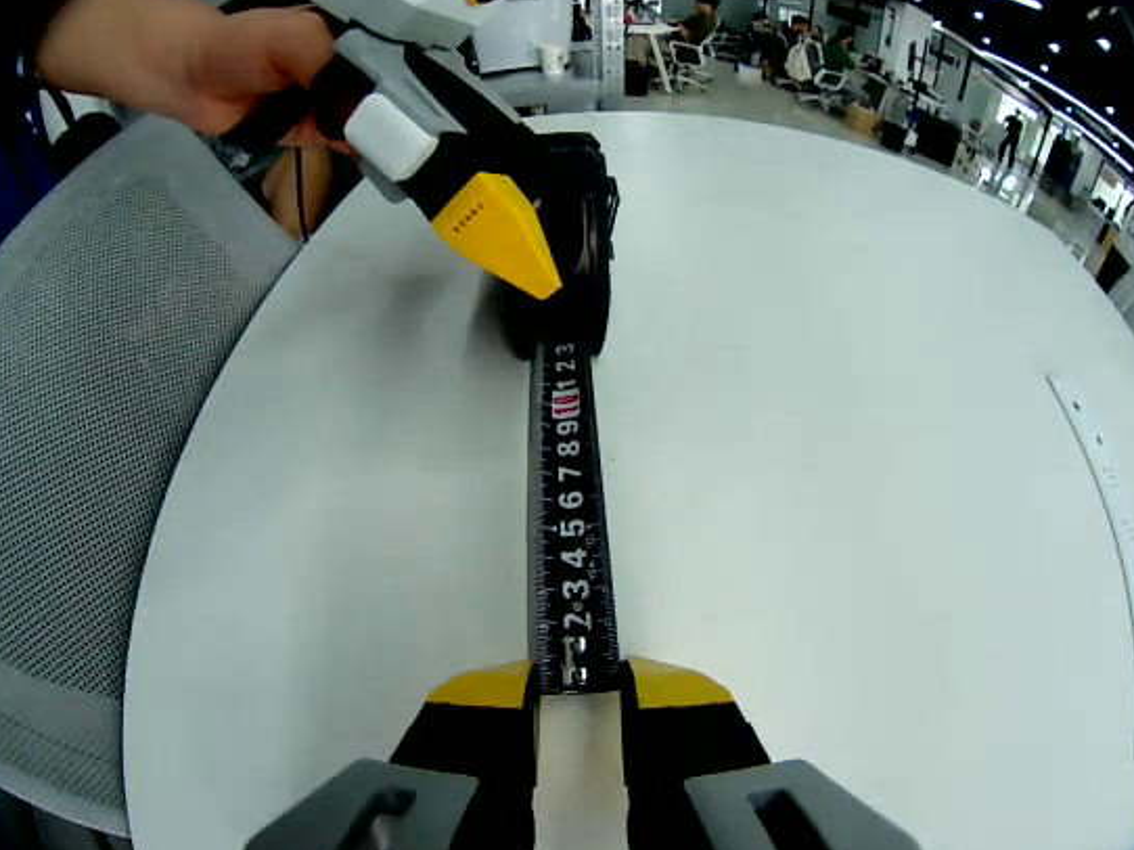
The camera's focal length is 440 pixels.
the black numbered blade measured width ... 2 centimetres
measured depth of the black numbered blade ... 12 centimetres
